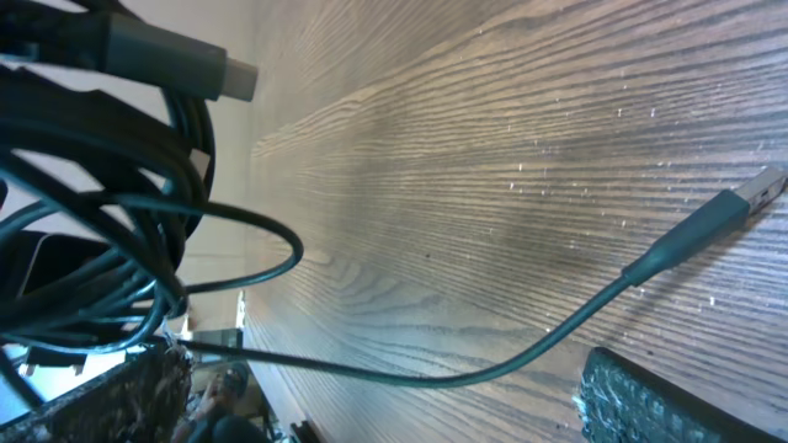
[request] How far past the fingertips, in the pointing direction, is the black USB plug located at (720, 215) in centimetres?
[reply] Something like 4.2 cm.
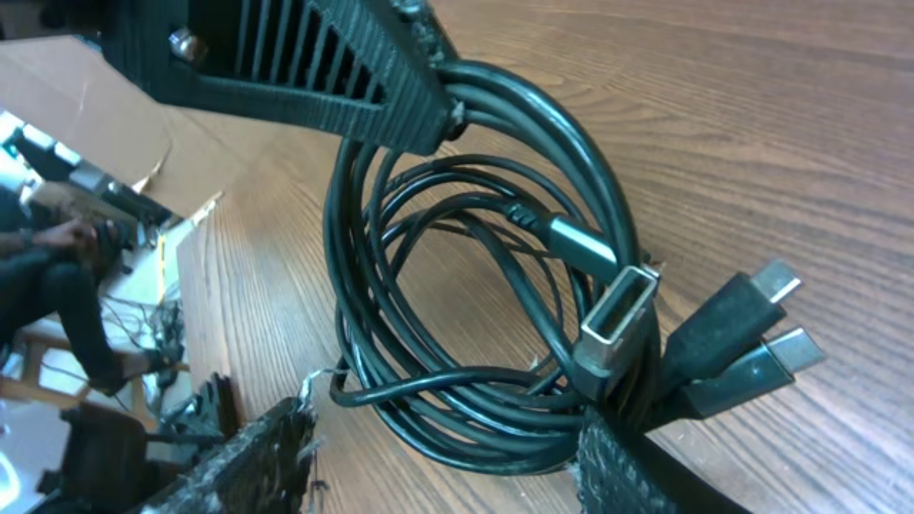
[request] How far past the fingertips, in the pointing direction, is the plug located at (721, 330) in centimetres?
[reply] Something like 0.9 cm.
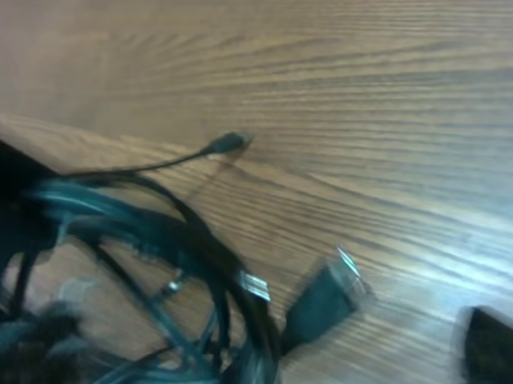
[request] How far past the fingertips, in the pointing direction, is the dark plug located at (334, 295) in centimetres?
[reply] Something like 2.4 cm.
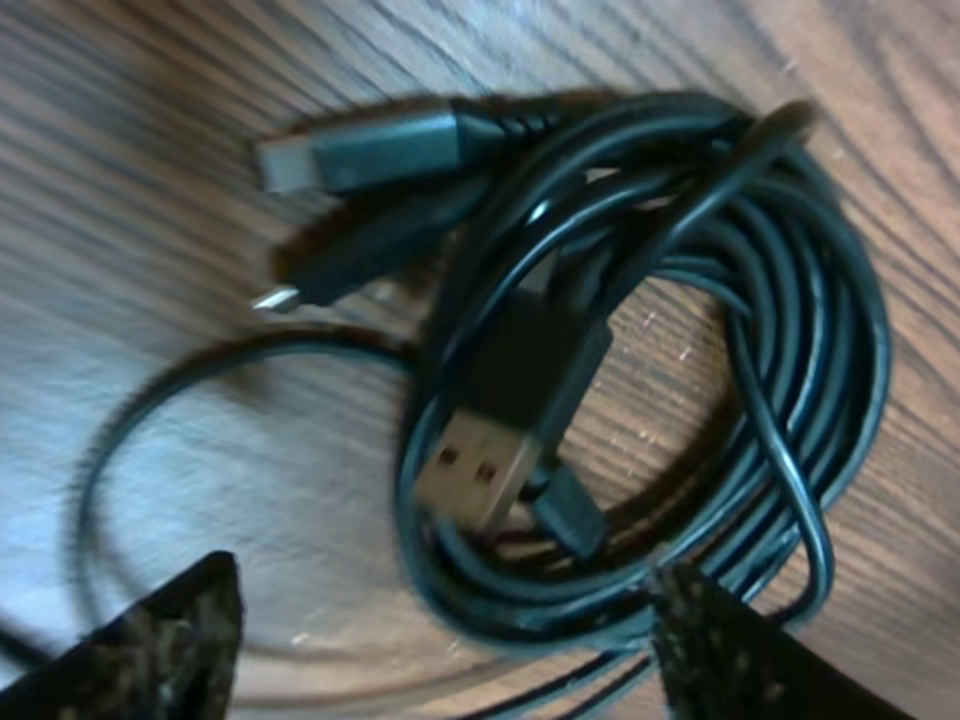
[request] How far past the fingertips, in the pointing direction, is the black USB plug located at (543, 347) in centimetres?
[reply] Something like 2.4 cm.
